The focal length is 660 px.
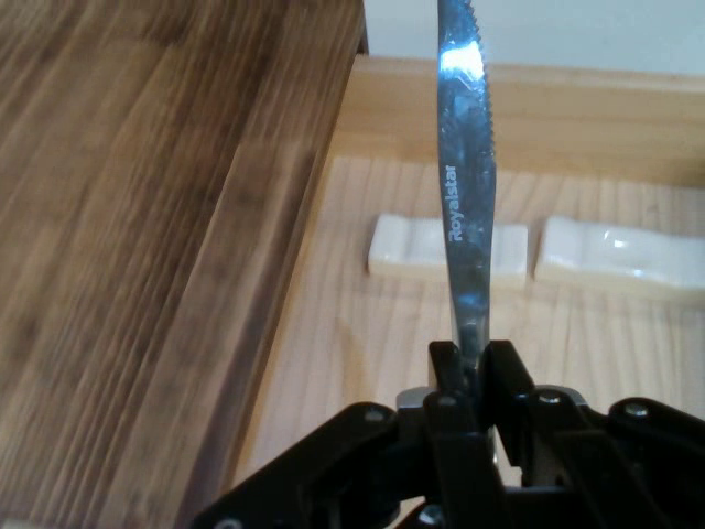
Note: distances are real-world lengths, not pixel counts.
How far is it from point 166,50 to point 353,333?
0.743 feet

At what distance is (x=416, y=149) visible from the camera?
1.663 ft

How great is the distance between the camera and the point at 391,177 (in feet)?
1.688

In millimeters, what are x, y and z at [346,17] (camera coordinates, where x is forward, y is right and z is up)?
(446, -5, 164)

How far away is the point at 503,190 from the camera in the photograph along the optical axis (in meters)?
0.497

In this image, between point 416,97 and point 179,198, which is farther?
point 416,97

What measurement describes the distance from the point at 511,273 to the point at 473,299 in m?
0.278

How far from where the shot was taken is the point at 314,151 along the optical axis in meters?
0.388

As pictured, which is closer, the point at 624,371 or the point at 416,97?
the point at 624,371

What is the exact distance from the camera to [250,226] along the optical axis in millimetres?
366

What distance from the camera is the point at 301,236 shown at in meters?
0.371

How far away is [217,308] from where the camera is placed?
1.120 feet

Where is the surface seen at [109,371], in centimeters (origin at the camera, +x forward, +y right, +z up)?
(33.0, -12.0, -5.3)

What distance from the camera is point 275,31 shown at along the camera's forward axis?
44.5 centimetres

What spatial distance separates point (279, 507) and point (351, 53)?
0.372 meters

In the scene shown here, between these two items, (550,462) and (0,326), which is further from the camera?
(0,326)

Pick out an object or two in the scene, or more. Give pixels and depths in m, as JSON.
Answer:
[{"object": "blade", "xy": [463, 200], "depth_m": 0.171}]

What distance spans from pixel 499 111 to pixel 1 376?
0.341m
